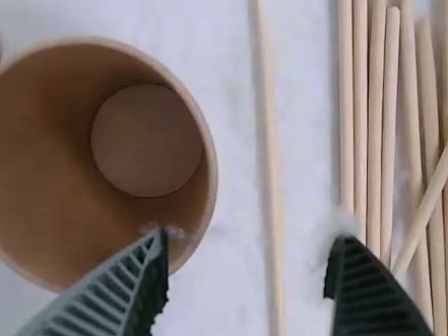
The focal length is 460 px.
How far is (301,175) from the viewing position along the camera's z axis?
0.212 metres

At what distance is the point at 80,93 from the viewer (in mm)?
181

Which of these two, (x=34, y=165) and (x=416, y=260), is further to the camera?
(x=416, y=260)

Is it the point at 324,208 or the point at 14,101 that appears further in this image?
the point at 324,208

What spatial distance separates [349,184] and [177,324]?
106 millimetres

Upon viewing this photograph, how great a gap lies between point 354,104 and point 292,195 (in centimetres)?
4.9

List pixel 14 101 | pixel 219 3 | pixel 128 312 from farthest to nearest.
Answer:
pixel 219 3
pixel 14 101
pixel 128 312

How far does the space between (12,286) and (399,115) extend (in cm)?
20.3

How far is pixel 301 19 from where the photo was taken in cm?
20.3

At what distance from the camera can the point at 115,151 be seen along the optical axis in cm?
21.5

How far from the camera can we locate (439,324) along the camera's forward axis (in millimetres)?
217

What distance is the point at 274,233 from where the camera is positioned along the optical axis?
0.708 ft

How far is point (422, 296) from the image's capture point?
8.49 inches

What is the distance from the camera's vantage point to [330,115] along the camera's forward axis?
0.208 m

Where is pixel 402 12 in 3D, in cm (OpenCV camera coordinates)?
(7.5, -6.6, 20.0)

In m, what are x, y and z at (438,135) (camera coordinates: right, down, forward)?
(0.093, -0.014, 0.205)

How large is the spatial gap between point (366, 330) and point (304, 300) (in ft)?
0.432
